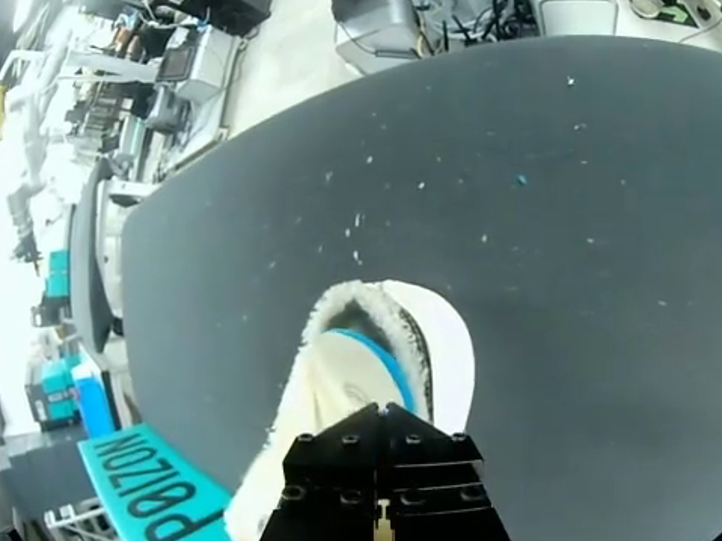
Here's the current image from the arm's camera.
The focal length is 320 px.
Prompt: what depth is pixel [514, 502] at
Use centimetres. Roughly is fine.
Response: 13

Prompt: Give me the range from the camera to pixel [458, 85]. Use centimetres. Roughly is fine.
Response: 15

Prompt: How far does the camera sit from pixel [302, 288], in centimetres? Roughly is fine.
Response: 21

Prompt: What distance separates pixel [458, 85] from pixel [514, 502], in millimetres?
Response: 239

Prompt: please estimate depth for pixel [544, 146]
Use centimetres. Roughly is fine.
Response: 13

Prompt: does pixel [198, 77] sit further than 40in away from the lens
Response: yes

